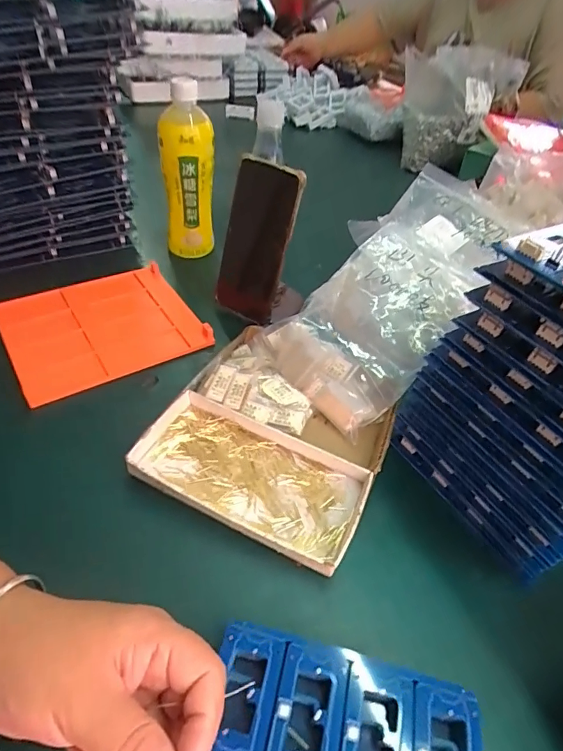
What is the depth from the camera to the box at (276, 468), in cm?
41.0
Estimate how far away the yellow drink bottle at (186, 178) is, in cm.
60.3
